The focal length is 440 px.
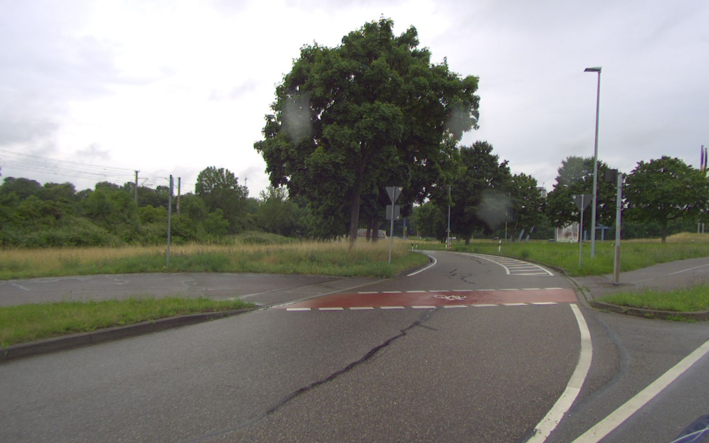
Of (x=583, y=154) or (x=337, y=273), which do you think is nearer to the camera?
(x=337, y=273)

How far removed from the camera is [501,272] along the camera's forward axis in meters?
17.8

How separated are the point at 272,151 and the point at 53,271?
1113 centimetres

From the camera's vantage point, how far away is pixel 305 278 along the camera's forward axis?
14470 mm

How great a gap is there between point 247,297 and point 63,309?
394 centimetres

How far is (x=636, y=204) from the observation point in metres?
67.3

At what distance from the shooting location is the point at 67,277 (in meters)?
11.2

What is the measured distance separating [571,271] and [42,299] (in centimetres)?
1728

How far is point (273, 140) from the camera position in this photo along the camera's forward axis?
66.3 ft

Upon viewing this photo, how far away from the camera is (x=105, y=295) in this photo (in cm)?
857

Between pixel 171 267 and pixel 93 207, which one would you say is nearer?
pixel 171 267

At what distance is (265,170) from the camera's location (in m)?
22.1

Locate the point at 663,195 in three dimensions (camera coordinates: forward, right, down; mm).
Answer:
(62579, 42490, -3436)

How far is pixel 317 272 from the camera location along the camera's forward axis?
1567 centimetres

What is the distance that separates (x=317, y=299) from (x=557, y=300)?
549cm

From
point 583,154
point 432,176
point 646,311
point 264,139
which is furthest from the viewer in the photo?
point 583,154

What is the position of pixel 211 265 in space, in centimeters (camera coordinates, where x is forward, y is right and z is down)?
(1445, -484, 143)

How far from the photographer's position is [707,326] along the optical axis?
7.34m

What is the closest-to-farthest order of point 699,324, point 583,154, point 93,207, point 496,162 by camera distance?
point 699,324
point 93,207
point 496,162
point 583,154

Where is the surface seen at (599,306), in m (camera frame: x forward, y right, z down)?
(8.87, 4.84, 1.64)

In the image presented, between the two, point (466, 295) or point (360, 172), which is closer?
point (466, 295)

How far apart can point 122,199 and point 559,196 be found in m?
64.9

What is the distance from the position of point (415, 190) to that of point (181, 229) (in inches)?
1540
